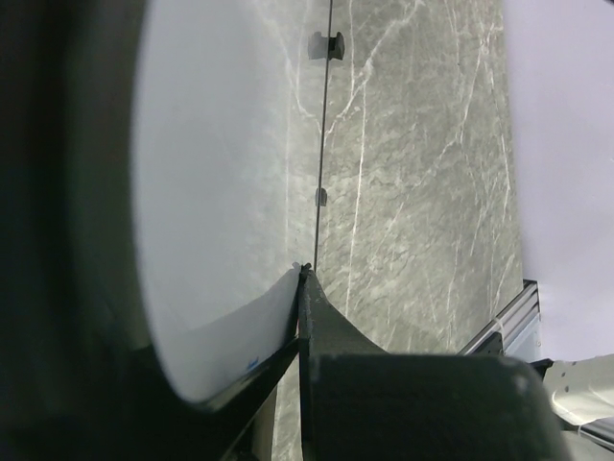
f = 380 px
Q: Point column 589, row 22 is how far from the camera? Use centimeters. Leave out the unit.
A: 59.0
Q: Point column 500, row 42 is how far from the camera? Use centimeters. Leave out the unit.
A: 62.6
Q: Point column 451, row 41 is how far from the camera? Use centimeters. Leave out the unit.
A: 53.1
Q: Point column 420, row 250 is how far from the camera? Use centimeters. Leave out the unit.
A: 50.7
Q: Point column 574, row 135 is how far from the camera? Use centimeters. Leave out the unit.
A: 64.8
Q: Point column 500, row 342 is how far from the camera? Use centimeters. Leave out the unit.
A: 67.2
